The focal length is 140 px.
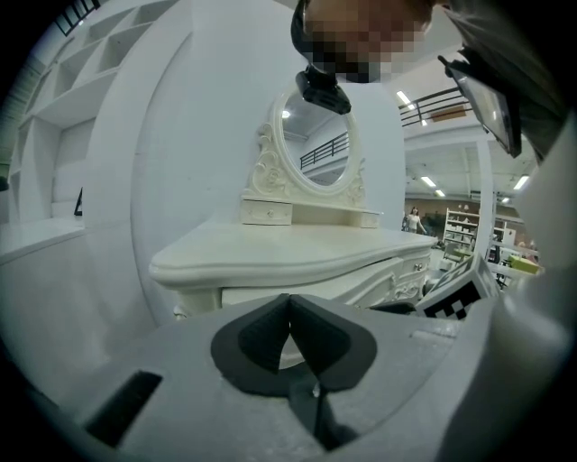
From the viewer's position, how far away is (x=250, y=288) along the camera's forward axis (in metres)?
0.152

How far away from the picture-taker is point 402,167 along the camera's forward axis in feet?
3.065

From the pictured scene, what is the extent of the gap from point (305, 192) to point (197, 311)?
573mm

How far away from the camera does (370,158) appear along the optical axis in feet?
2.491

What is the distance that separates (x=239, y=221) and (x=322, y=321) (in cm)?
41.2

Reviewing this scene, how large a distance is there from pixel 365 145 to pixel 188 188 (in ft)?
3.313

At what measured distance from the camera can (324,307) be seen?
8.2 centimetres

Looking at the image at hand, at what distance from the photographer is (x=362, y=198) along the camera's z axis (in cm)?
74.0

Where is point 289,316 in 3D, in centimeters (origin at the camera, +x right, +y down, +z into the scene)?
(0.3, 6.8, 9.8)

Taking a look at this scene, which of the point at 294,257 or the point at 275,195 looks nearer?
the point at 294,257

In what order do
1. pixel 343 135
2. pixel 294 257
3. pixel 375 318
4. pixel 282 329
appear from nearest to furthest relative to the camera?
1. pixel 375 318
2. pixel 282 329
3. pixel 294 257
4. pixel 343 135

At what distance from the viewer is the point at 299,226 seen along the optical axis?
0.497 m

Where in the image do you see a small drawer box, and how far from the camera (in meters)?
(266,211), 0.430 meters

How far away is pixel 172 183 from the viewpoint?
422 millimetres

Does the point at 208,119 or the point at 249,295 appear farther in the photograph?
the point at 208,119

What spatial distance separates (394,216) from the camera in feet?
3.114

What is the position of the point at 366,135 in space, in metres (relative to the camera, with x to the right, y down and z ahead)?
(0.532, -0.629, 0.723)

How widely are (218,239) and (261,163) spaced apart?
1.296 feet
